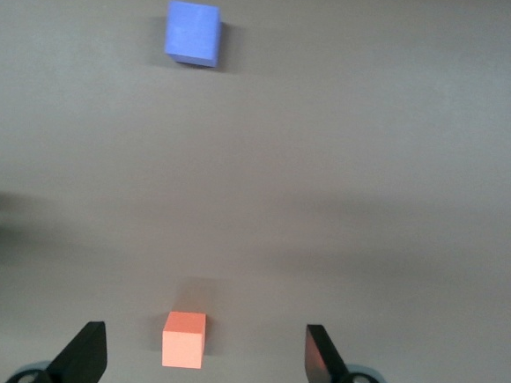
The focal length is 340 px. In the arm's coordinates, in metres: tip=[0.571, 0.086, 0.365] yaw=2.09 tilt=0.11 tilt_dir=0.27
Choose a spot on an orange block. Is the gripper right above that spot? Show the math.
Orange block: at (185, 327)
Where the gripper would land: (228, 193)
Gap right in the picture ≈ -0.068 m
Gap up in the picture ≈ -0.208 m
Picture right, in the arm's axes = (cos(yaw), sin(yaw)) = (cos(2.09), sin(2.09)) = (-0.496, 0.868)
Picture up, in the arm's axes = (-sin(yaw), cos(yaw)) = (-0.868, -0.496)
Move = gap right × picture right + gap up × picture up = -0.068 × (-0.496, 0.868) + (-0.208) × (-0.868, -0.496) = (0.214, 0.044) m
Target = tip + move = (0.571, 0.086) + (0.214, 0.044) = (0.785, 0.130) m
Distance to move = √(0.214² + 0.044²) = 0.218 m
Lined up (within 0.02 m)? 0.218 ≥ 0.02, so no
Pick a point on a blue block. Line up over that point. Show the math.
Blue block: at (192, 24)
Where the gripper would land: (228, 193)
Gap right in the picture ≈ -0.039 m
Gap up in the picture ≈ 0.220 m
Picture right, in the arm's axes = (cos(yaw), sin(yaw)) = (cos(2.09), sin(2.09)) = (-0.496, 0.868)
Picture up, in the arm's axes = (-sin(yaw), cos(yaw)) = (-0.868, -0.496)
Move = gap right × picture right + gap up × picture up = -0.039 × (-0.496, 0.868) + 0.220 × (-0.868, -0.496) = (-0.172, -0.143) m
Target = tip + move = (0.571, 0.086) + (-0.172, -0.143) = (0.399, -0.057) m
Distance to move = √((-0.172)² + (-0.143)²) = 0.224 m
Already lined up (within 0.02 m)? 0.224 ≥ 0.02, so no
